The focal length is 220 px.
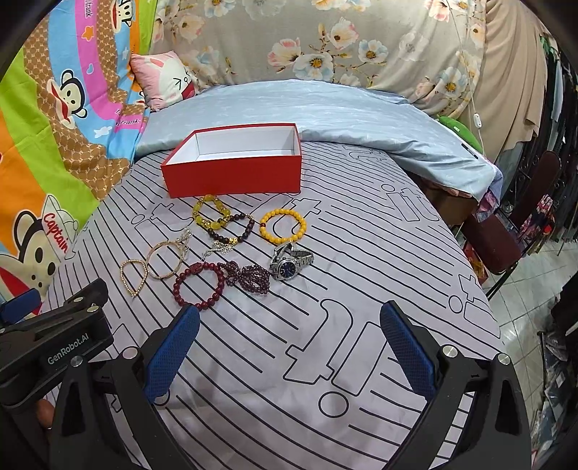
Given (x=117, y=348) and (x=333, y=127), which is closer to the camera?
(x=117, y=348)

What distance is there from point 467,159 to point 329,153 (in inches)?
19.24

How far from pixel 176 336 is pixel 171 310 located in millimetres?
153

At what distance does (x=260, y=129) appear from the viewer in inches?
17.21

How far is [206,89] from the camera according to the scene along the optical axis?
97.8 cm

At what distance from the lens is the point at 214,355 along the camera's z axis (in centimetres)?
18.0

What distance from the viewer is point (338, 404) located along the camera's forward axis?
15.2 cm

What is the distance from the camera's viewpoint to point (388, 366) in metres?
0.173

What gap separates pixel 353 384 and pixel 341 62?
134.7cm

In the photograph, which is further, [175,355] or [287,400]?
[287,400]

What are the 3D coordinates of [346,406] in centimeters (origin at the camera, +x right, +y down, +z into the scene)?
(4.8, 14.0, 15.0)

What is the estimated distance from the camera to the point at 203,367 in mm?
171

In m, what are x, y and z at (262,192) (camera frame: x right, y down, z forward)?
(-0.045, -0.081, 0.352)

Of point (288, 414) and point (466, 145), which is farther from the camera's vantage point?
point (466, 145)

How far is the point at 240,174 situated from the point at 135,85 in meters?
0.939

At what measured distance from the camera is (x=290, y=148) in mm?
473

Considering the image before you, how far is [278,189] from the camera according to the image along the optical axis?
35.0 cm

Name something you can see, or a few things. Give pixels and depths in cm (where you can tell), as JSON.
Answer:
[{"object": "garnet strand", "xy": [249, 276]}, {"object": "pale blue blanket", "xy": [325, 112], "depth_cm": 63.6}, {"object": "dark red bead bracelet", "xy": [198, 285]}, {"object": "silver watch", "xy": [290, 263], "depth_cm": 24.2}, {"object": "orange bead bracelet", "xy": [284, 225]}, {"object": "yellow bead bracelet", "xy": [211, 216]}]
